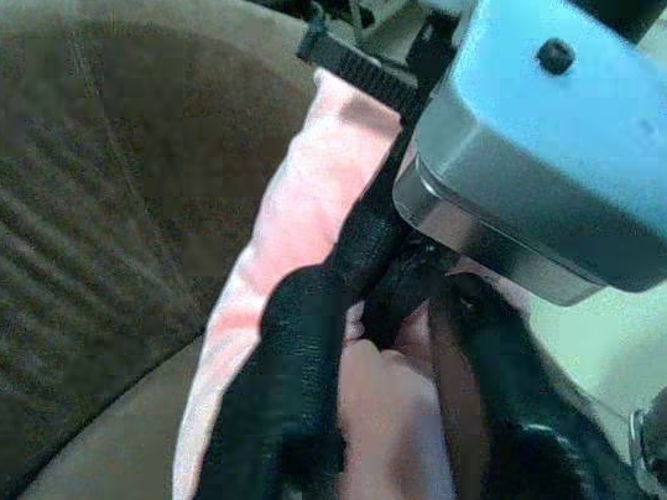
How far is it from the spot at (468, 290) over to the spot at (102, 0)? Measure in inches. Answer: 18.7 inches
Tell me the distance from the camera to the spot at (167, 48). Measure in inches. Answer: 16.9 inches
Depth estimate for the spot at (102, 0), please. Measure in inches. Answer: 17.4 inches
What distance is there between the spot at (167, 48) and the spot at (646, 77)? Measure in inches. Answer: 16.4 inches
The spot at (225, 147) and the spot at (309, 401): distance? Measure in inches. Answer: 16.0 inches
